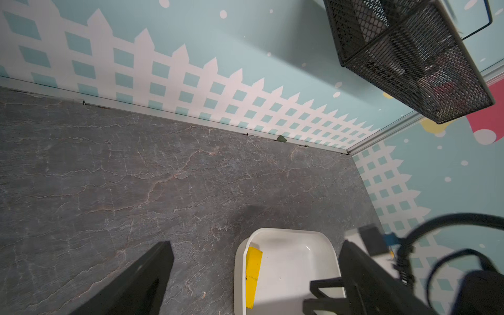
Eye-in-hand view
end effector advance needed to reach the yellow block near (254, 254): 17.0 centimetres
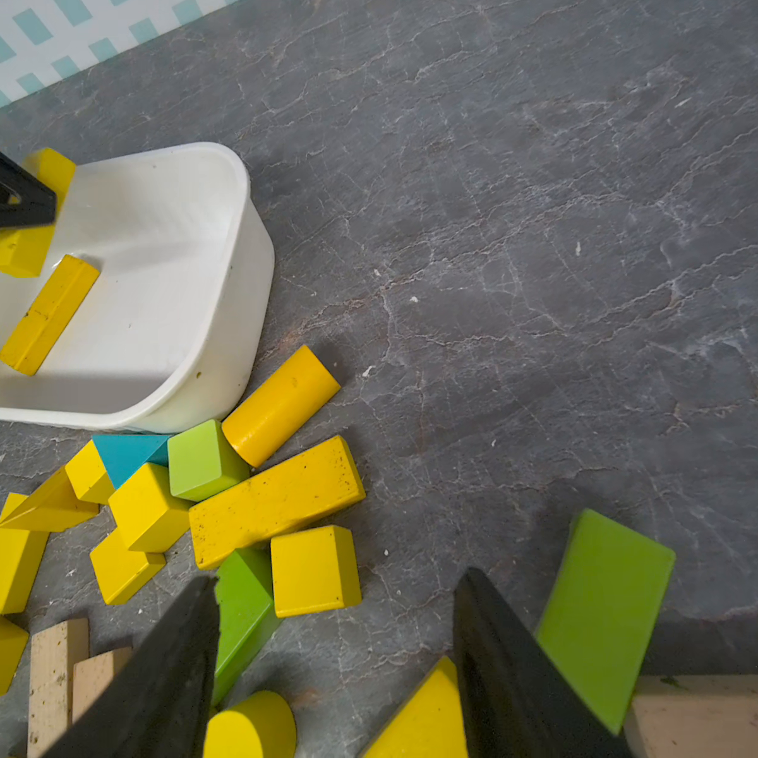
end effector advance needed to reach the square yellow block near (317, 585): 5.7 centimetres
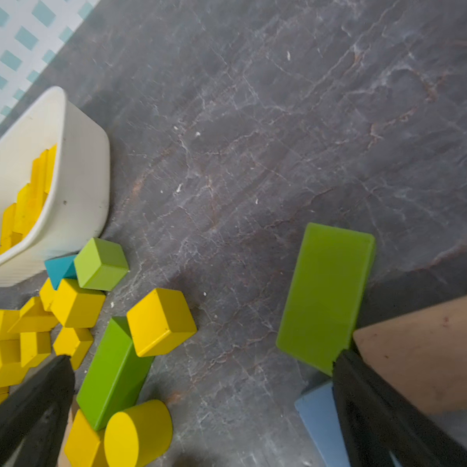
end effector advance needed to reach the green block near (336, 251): 3.7 centimetres
